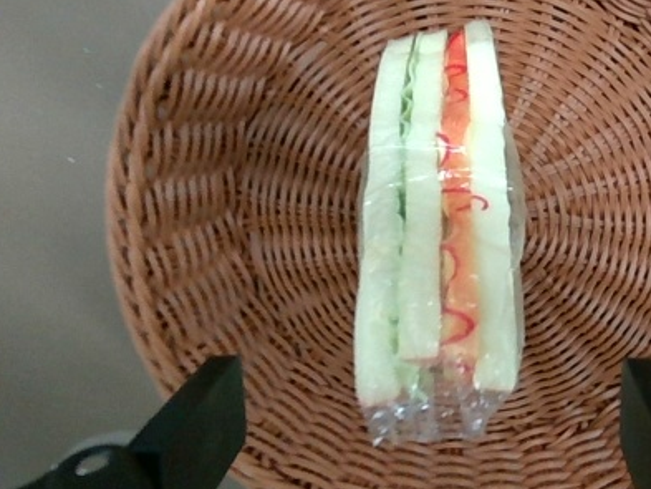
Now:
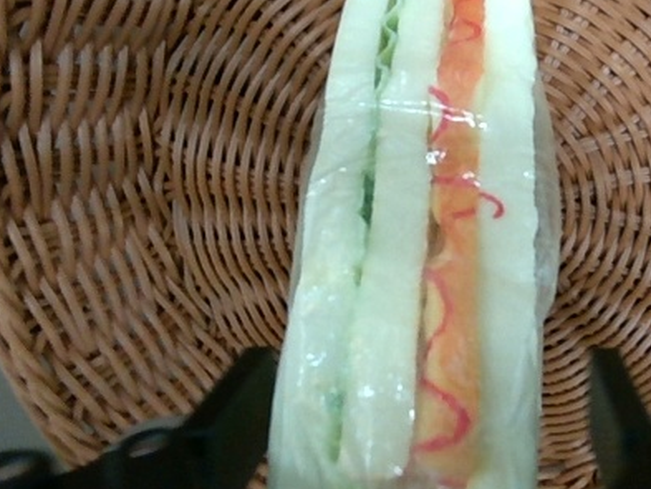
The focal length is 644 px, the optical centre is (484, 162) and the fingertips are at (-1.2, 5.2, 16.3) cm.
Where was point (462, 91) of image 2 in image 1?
[458, 134]
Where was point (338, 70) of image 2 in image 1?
[376, 126]
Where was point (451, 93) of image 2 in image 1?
[450, 135]
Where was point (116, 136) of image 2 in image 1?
[213, 186]
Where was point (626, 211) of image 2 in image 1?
[581, 215]
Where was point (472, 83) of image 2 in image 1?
[464, 128]
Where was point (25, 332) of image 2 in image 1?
[159, 327]
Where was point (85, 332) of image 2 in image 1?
[195, 328]
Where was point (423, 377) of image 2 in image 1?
[444, 305]
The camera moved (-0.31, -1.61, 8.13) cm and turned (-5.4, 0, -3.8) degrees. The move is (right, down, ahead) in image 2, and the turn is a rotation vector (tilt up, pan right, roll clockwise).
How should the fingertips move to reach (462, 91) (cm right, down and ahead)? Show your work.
Same point in image 1: (458, 134)
Lens distortion: small
Without the rotation = (458, 134) rotated by (5.4, 0, 3.8) degrees = (462, 71)
Parallax in y = 71 - 91 = -20 px
Pixels from centre = 71 - 162 = -91 px
Depth = (focal length × move down - pixels from centre × move ahead) / parallax = (644 × (-1.61) - (-91) × 8.13) / (-20) = (-1036.84 - (-739.83)) / (-20) = -297.01 / (-20) = 14.9 cm
Right of the camera = (x - centre x) × depth / focal length = (462 - 484) × 14.9 / 644 = -0.5 cm
Down from the camera = (y - centre y) × depth / focal length = (91 - 162) × 14.9 / 644 = -1.6 cm
Offset = (right, down, depth) - fingertips = (-0.5, -1.6, 14.9) - (-1.2, 5.2, 16.3) = (0.7, -6.8, -1.4) cm
Between the fingers? no
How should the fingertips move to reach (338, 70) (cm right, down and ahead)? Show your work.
Same point in image 1: (376, 126)
Lens distortion: small
Without the rotation = (376, 126) rotated by (5.4, 0, 3.8) degrees = (380, 57)
Parallax in x = 380 - 338 = 42 px
Pixels from centre = 380 - 484 = -104 px
Depth = (focal length × move right - pixels from centre × move ahead) / parallax = (644 × (-0.31) - (-104) × 8.13) / 42 = (-199.64 - (-845.52)) / 42 = 645.88 / 42 = 15.4 cm
Right of the camera = (x - centre x) × depth / focal length = (338 - 484) × 15.4 / 644 = -3.5 cm
Down from the camera = (y - centre y) × depth / focal length = (70 - 162) × 15.4 / 644 = -2.2 cm
Offset = (right, down, depth) - fingertips = (-3.5, -2.2, 15.4) - (-1.2, 5.2, 16.3) = (-2.3, -7.4, -0.9) cm
Between the fingers? no
